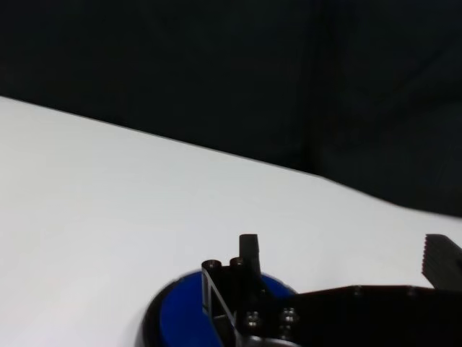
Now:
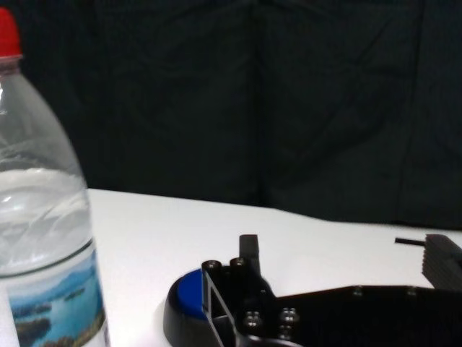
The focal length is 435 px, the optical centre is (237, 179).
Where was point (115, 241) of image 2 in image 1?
[101, 195]
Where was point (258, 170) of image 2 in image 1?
[308, 121]
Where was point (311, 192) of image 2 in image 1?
[380, 162]
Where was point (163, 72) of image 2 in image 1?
out of view
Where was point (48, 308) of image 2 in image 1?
out of view
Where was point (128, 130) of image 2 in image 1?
[140, 45]
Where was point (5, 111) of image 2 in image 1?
out of view
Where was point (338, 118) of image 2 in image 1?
[446, 58]
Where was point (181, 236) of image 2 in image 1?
[192, 199]
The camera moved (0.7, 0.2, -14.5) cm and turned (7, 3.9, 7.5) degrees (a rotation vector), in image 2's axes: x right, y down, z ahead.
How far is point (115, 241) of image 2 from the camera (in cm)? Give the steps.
Match in image 1: (101, 195)
Lens distortion: small
Without the rotation = (101, 195) rotated by (-7, -3.9, -7.5) degrees = (72, 270)
Disparity in x = 72 - 115 = -43 px
Pixels from centre = 72 - 237 = -165 px
Depth = (focal length × move right - pixels from centre × move ahead) / disparity = (435 × 0.7 - (-165) × (-14.5)) / (-43) = (304.5 - 2392.5) / (-43) = -2088 / (-43) = 48.6 cm
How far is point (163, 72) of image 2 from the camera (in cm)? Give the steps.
Match in image 1: out of view, so can't triangulate
Estimated depth ≈ 52.9 cm
